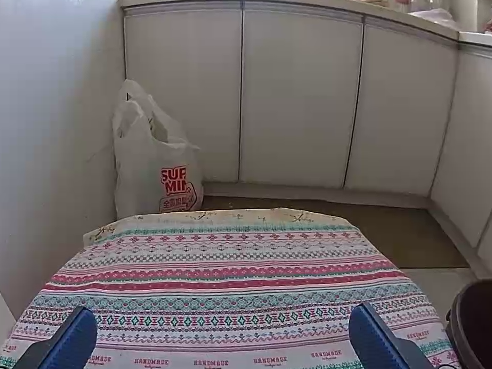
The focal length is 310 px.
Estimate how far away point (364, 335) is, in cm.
9.5
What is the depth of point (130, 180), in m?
0.919
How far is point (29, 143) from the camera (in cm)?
53.3
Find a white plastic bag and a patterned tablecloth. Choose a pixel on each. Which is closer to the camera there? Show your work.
White plastic bag: at (153, 161), depth ≈ 90.3 cm
Patterned tablecloth: at (219, 293), depth ≈ 44.3 cm
Compare the depths: 44.3 < 90.3
Closer to the camera: patterned tablecloth
